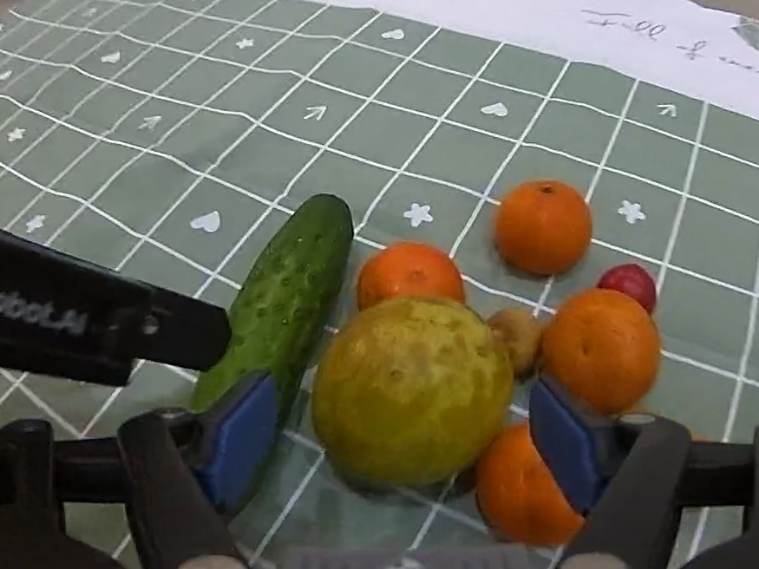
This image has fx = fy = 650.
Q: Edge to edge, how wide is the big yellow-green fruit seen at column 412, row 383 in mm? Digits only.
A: 65
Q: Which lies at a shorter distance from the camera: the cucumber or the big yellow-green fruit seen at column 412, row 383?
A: big yellow-green fruit
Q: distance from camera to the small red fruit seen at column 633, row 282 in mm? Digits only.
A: 254
